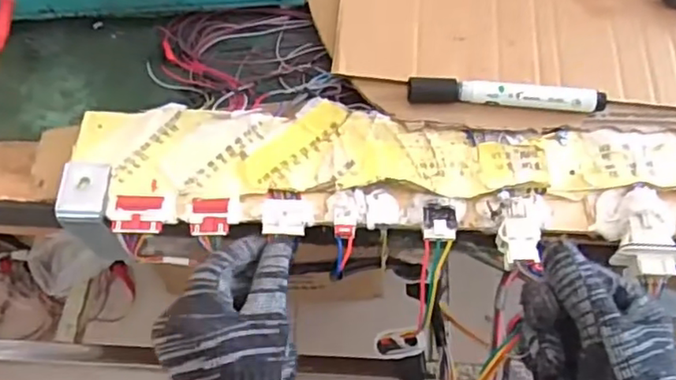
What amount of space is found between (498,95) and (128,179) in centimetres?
26.4

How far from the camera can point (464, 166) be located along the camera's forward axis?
425 mm

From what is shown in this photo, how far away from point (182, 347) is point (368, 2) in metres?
0.297

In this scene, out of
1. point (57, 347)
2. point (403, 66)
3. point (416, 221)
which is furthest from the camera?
point (57, 347)

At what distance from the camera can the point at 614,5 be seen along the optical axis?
0.494 m

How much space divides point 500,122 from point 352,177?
0.116m

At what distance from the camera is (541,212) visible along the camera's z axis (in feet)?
1.352

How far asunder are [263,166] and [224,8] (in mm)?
154

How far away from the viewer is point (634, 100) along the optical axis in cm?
45.2

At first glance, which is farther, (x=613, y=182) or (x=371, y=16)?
(x=371, y=16)

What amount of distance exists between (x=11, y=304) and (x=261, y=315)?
0.978 meters

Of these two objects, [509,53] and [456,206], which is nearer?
[456,206]

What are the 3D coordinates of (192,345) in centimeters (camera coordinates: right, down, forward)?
(-8.1, 8.7, 35.0)

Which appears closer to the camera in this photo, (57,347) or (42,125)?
(42,125)

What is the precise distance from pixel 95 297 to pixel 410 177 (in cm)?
69.2

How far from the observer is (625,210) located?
40.1cm

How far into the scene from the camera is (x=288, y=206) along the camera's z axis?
411 mm

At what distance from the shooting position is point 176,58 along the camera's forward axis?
48.2 centimetres

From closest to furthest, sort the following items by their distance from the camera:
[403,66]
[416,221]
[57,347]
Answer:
[416,221] → [403,66] → [57,347]

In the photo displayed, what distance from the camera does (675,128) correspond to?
17.42 inches

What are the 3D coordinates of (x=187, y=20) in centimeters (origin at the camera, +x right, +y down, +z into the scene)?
(-12.2, -13.8, 50.2)

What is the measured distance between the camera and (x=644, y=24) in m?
0.487

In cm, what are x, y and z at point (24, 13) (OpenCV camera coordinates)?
(-24.0, -13.6, 47.7)
